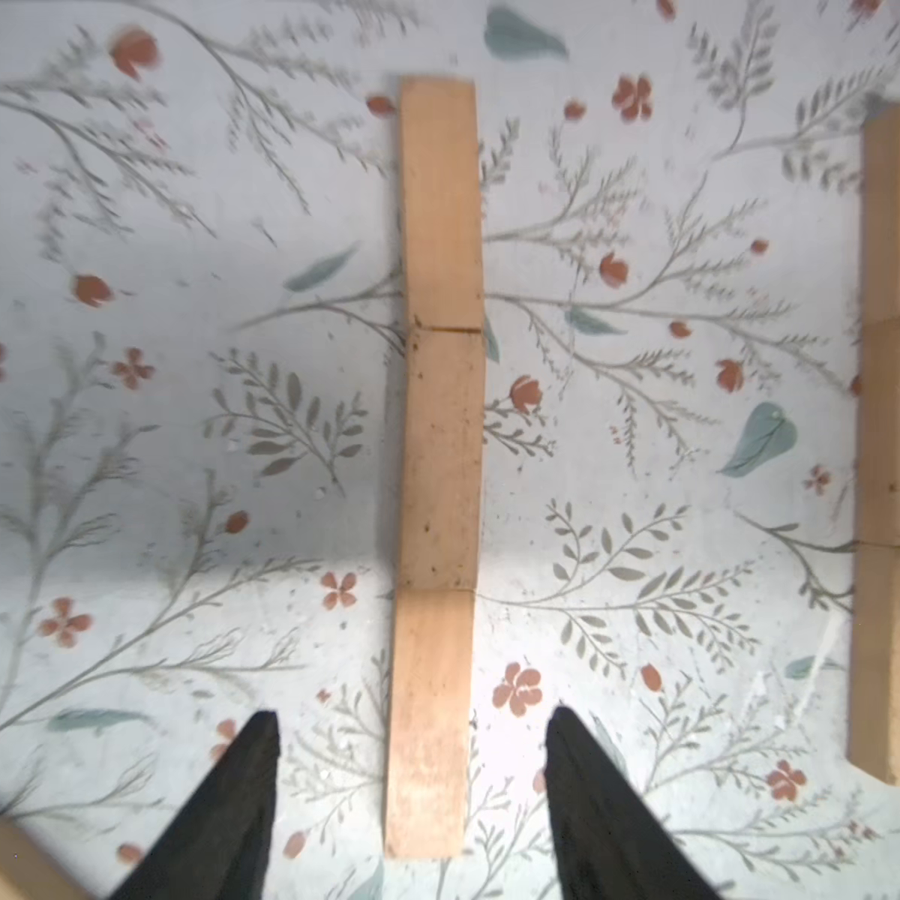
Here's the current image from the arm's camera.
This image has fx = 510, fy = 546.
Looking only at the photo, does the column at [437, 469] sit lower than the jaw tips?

No.

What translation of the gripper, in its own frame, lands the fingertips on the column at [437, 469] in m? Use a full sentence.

From the current fingertip position, the column at [437, 469] is reached by moving 0.009 metres right, 0.013 metres up and 0.073 metres forward.

